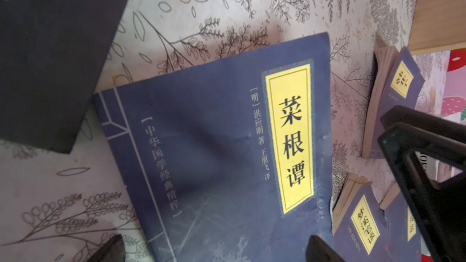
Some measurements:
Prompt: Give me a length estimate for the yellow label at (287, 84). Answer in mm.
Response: Around 91 mm

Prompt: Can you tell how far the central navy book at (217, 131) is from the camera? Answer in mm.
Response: Around 110 mm

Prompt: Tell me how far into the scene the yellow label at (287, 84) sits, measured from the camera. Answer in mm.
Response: Around 123 mm

